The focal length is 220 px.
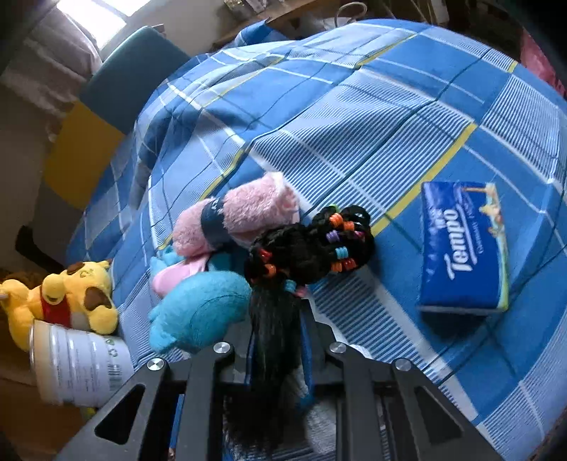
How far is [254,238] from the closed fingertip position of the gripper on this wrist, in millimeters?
54

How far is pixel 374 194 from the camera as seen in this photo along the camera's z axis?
14.2 centimetres

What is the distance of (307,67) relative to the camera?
0.747ft

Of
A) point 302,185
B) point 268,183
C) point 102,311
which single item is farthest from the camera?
point 102,311

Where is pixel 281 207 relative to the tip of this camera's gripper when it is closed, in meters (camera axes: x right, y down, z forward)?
(0.001, -0.063, 0.016)

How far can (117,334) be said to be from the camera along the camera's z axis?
26.7cm

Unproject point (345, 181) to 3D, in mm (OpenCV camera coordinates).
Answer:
(52, -51, 157)

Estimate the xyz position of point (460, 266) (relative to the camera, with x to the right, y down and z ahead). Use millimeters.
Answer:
(88, 9, 78)

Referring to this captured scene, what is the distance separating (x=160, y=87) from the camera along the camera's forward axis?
0.48 m

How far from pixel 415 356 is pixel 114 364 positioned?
343mm

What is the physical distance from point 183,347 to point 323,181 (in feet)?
0.53

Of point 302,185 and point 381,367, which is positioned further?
point 302,185

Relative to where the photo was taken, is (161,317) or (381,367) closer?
(381,367)

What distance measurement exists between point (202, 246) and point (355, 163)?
145mm

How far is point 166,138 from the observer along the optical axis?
13.26 inches

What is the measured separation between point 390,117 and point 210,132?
9.76 inches

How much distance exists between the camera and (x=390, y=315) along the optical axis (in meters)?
0.11

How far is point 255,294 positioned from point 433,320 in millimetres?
104

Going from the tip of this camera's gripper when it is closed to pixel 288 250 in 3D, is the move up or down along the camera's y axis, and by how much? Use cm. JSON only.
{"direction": "up", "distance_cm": 3.5}

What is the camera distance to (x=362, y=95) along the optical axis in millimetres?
168

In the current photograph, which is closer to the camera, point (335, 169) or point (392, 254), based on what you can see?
point (392, 254)

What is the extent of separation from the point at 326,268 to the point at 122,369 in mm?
311

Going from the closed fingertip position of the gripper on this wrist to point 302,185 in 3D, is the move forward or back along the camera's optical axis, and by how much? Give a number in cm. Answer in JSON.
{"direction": "forward", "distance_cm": 4.9}

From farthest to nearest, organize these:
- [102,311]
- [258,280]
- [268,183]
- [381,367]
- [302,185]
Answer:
1. [102,311]
2. [302,185]
3. [268,183]
4. [258,280]
5. [381,367]

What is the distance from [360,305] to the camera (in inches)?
4.97

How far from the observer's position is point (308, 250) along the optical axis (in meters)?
0.11

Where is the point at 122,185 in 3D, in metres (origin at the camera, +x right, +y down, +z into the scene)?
(-0.456, -0.182, 0.495)
